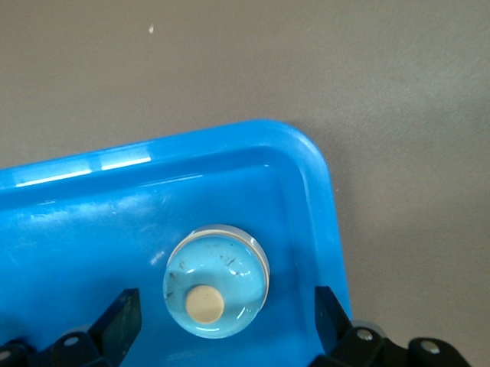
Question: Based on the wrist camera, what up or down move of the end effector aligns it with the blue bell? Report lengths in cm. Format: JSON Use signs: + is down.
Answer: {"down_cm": -1.1}

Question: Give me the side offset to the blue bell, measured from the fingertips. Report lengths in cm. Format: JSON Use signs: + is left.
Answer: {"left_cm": 0.5}

